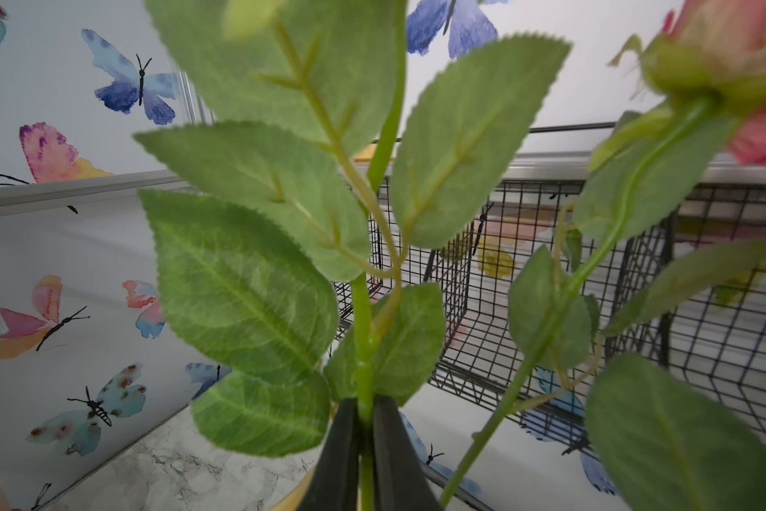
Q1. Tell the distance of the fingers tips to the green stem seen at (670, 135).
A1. About 6 in.

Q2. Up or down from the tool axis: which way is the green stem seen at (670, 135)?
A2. Up.

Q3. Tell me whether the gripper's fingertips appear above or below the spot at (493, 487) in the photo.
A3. Above.

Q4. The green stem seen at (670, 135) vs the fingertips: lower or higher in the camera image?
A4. Higher.

